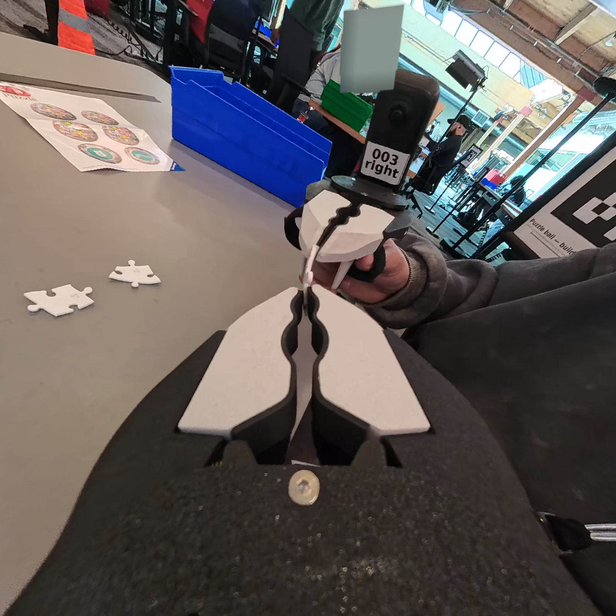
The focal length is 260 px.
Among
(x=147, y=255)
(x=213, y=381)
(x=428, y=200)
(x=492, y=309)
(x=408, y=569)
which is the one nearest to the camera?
(x=408, y=569)

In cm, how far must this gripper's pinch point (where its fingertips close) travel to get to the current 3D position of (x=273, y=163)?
42.3

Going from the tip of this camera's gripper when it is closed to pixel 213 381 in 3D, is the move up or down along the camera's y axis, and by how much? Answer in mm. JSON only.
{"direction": "down", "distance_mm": 31}

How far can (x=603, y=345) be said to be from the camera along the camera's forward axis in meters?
0.213

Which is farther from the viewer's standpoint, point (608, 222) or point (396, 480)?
point (608, 222)

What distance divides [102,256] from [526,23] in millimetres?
7951

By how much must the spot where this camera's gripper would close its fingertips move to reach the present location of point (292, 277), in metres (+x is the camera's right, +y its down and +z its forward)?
(-0.021, -0.035, 0.226)

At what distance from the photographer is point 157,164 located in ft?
1.307

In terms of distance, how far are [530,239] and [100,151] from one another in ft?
2.661

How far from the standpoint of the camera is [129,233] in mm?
283

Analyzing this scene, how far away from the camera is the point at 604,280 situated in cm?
24.3

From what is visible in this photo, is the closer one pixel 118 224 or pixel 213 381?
pixel 213 381

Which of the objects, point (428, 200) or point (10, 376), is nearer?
point (10, 376)

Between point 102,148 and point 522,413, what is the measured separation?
58.3cm

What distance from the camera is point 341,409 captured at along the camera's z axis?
0.221ft

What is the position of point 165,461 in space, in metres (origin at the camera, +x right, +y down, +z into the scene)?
(-0.031, 0.034, 0.057)

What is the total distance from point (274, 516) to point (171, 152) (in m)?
0.549

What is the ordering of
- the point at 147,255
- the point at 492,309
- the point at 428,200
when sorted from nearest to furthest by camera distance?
1. the point at 147,255
2. the point at 492,309
3. the point at 428,200

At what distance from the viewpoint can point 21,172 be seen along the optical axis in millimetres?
269

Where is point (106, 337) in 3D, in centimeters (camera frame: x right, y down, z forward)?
(-15.8, 2.3, 20.4)

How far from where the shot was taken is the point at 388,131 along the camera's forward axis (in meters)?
0.213

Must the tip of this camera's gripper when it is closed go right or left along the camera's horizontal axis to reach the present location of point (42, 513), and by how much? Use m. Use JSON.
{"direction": "left", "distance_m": 0.136}

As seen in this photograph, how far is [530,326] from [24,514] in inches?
15.88

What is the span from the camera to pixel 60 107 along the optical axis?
378 mm

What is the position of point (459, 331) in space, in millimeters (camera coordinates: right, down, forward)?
(187, 29, 319)

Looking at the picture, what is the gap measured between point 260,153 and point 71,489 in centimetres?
50.2

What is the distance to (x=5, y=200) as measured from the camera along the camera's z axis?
240 millimetres
